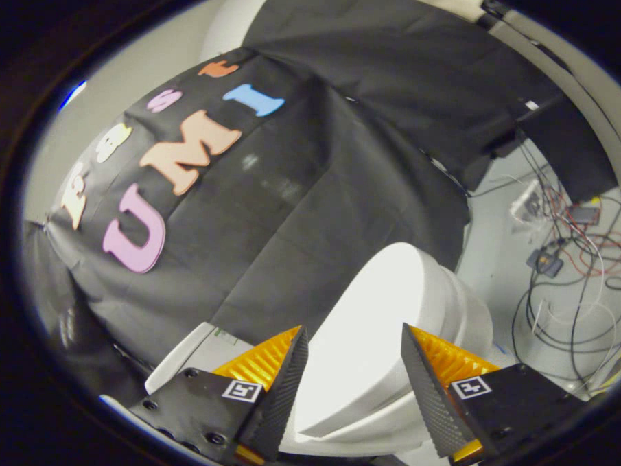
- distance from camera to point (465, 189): 93 centimeters
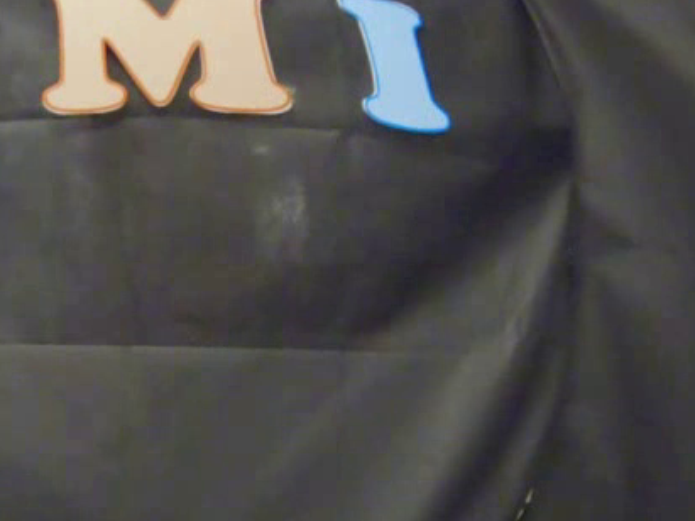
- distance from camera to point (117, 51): 68 centimeters
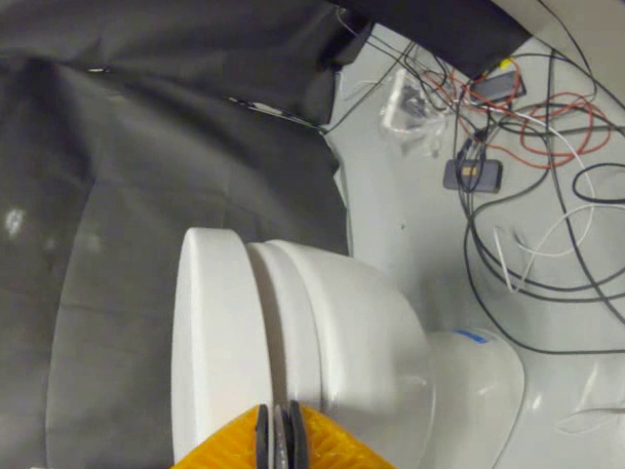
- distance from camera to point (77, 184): 67 centimeters
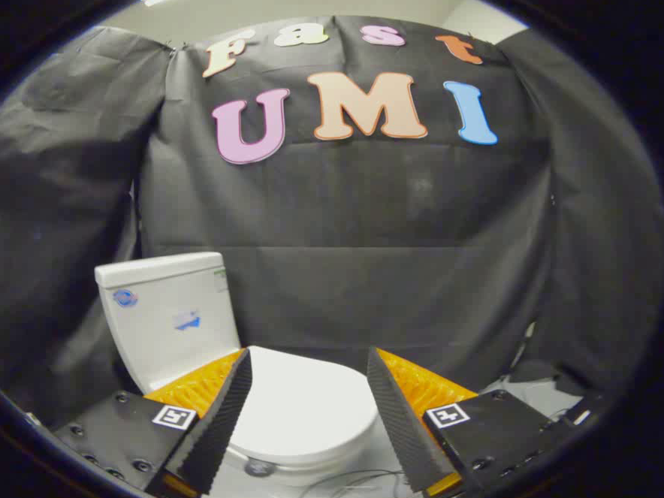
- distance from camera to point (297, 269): 69 centimeters
